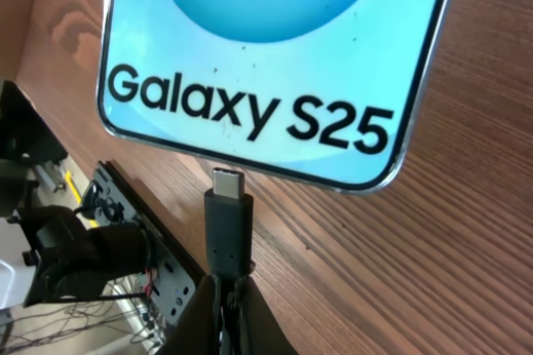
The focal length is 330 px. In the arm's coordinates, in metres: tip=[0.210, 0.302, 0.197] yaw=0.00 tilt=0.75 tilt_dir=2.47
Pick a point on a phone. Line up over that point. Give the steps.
Phone: pixel (263, 77)
Where the gripper would land: (386, 216)
Gap right in the image ≈ 0.022 m, ignoring height (the point only appears left of the landing spot because of the viewpoint)
Gap up in the image ≈ 0.053 m
Image right, in the arm's axes = (cos(yaw), sin(yaw)) = (cos(0.00), sin(0.00)) = (1.000, 0.000)
Image up, in the arm's axes = (-sin(yaw), cos(yaw)) = (0.000, 1.000)
Move = gap right * image right + gap up * image up = 0.022 * (1.000, 0.000) + 0.053 * (0.000, 1.000) = (0.022, 0.053) m
New position = tip + move = (0.210, 0.302) + (0.022, 0.053) = (0.232, 0.355) m
Distance to move = sqrt(0.022^2 + 0.053^2) = 0.057 m
Lined up before moving (within 0.02 m)? 0.057 >= 0.02, so no
